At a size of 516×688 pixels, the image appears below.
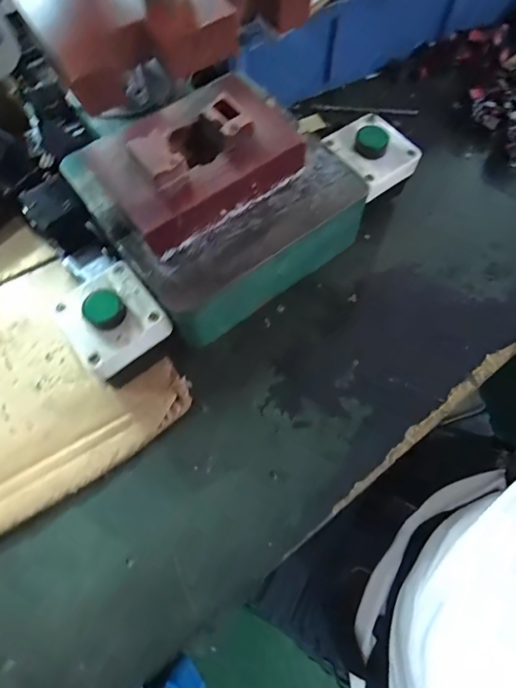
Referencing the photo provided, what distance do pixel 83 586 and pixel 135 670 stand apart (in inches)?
2.48

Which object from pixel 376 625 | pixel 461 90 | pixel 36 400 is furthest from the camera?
pixel 461 90

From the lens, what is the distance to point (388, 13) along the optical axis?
43.9 centimetres

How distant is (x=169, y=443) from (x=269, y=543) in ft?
0.341

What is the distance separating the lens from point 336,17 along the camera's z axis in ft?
1.340

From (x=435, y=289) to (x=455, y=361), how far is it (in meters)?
0.066

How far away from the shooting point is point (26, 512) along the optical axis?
304 mm

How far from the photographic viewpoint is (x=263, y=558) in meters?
0.298

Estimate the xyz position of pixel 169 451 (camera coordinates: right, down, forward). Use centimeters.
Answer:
(-6.8, 8.3, 32.7)

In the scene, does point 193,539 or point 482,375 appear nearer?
point 193,539

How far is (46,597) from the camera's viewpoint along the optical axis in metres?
0.289

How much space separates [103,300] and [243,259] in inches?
4.17

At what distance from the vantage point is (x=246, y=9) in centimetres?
24.1

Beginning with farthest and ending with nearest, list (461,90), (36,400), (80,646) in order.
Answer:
(461,90), (36,400), (80,646)

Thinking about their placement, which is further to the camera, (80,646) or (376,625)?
(376,625)

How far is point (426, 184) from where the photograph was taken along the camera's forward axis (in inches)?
16.41

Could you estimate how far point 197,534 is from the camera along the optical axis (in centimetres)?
30.7

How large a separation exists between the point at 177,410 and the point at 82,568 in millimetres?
125

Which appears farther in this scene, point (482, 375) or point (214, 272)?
point (482, 375)

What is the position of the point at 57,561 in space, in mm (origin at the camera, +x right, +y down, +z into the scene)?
(-140, 152, 297)

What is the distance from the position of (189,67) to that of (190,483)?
0.879ft

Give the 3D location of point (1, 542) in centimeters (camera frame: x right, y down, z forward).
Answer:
(-18.0, 13.9, 29.9)

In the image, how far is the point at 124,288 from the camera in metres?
0.322
